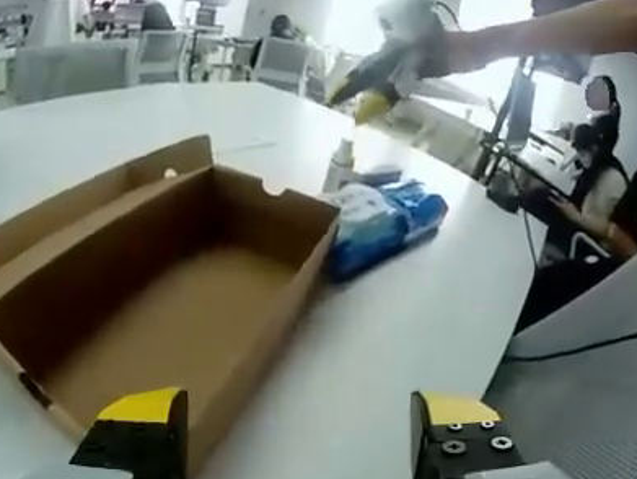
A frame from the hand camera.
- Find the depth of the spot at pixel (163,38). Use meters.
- 2.115 meters or so.
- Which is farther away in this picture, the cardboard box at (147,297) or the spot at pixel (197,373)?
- The cardboard box at (147,297), it's more distant.
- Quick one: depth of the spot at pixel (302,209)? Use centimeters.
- 35.2 centimeters or so.
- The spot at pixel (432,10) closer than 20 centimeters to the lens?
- No.
